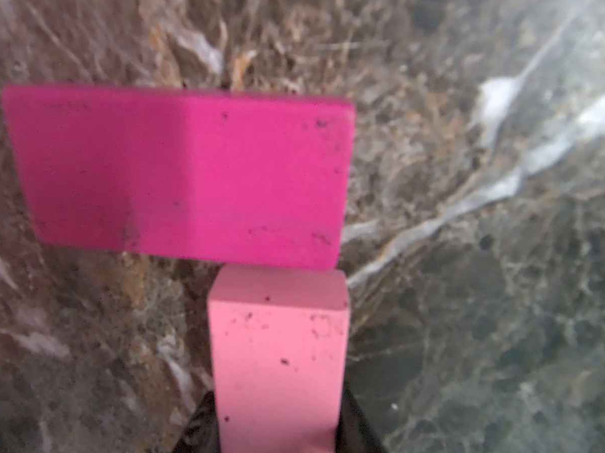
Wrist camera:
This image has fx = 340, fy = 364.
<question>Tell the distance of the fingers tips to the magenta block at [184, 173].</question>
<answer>7.0 centimetres away.</answer>
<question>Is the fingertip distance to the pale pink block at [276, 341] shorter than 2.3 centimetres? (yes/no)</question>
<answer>No</answer>
